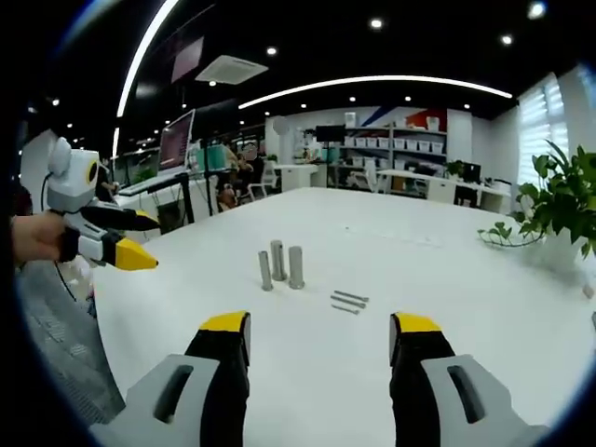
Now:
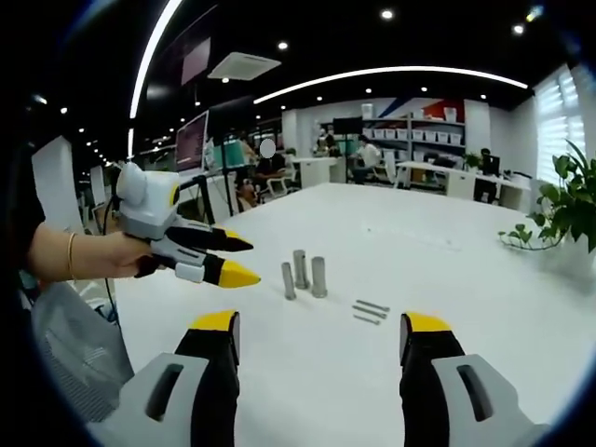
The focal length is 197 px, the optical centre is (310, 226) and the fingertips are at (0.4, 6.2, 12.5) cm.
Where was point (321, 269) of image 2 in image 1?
[299, 261]
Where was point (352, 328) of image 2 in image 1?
[331, 318]
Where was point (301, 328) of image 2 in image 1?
[278, 317]
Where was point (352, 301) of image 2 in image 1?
[330, 291]
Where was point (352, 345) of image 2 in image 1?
[331, 334]
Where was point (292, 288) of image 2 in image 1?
[270, 279]
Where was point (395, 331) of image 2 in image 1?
[378, 324]
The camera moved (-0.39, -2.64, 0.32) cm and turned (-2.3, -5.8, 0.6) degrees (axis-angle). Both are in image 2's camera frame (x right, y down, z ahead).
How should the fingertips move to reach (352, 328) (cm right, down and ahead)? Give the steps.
Same point in image 1: (331, 318)
Lens distortion: too large to triangulate
Estimated depth: about 23.0 cm
Right of the camera: about 5.5 cm
Down from the camera: about 13.3 cm
Offset = (right, down, depth) - fingertips = (5.5, 13.3, 23.0) - (0.4, 6.2, 12.5) = (5.1, 7.1, 10.5) cm
Is that point where the fingertips would close? no
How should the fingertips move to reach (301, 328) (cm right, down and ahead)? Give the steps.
Same point in image 1: (278, 317)
Lens distortion: too large to triangulate
Estimated depth: about 23.6 cm
Right of the camera: about -1.2 cm
Down from the camera: about 13.4 cm
Offset = (right, down, depth) - fingertips = (-1.2, 13.4, 23.6) - (0.4, 6.2, 12.5) = (-1.6, 7.2, 11.1) cm
Is that point where the fingertips would close? no
